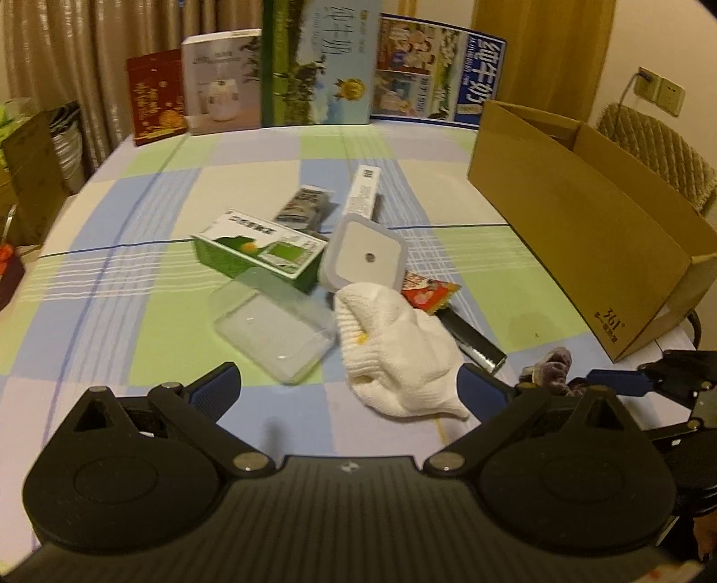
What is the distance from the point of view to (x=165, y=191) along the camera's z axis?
392 mm

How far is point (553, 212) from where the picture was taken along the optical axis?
305mm

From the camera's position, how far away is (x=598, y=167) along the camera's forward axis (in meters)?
0.41

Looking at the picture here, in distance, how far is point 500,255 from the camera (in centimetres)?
34.6

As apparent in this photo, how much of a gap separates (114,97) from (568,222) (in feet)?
5.49

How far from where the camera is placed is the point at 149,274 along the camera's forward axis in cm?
28.6

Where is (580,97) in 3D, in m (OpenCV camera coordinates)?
(0.709, -0.574, 0.724)

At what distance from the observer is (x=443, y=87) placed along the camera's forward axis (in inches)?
22.99

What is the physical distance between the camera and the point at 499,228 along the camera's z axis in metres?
0.38

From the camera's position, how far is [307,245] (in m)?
0.28

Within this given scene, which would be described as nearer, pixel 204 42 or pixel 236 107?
pixel 204 42

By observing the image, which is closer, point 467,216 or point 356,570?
point 356,570

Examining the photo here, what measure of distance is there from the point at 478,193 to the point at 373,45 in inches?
12.92

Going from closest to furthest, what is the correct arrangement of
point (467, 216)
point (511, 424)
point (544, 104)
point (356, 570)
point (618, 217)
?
point (356, 570), point (511, 424), point (618, 217), point (467, 216), point (544, 104)

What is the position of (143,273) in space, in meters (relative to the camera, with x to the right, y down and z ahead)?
(-0.204, -0.012, 0.286)

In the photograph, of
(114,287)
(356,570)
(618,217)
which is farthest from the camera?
(114,287)

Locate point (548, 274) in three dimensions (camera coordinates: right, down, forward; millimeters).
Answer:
(223, -12, 329)

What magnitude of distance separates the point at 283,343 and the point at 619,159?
0.53m

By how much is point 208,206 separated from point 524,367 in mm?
368

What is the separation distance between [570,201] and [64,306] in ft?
1.70

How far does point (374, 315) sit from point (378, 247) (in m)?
0.08

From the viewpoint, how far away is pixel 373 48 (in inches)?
19.13

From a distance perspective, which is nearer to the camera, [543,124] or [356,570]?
[356,570]
